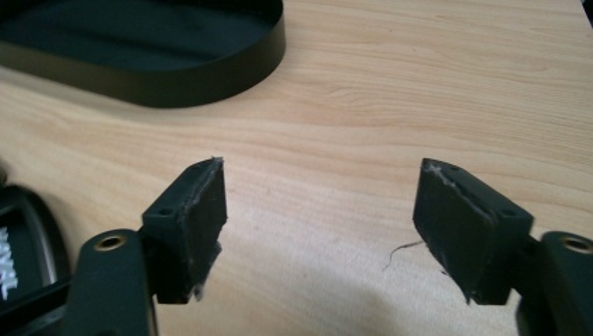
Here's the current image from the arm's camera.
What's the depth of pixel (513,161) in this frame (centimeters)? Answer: 16.9
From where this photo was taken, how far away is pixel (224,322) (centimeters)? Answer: 12.3
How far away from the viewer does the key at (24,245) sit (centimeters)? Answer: 13.6
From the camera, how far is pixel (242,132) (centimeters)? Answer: 19.0
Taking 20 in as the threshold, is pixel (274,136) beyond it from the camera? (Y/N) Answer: N
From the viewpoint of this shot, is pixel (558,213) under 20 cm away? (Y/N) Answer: Y
